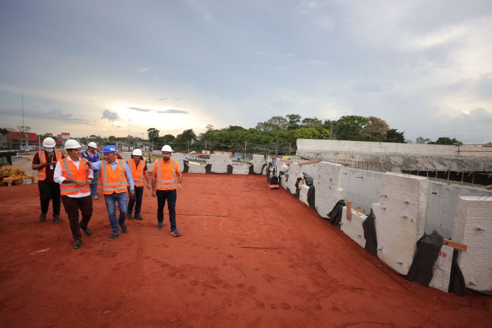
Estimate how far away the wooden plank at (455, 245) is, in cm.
323.2
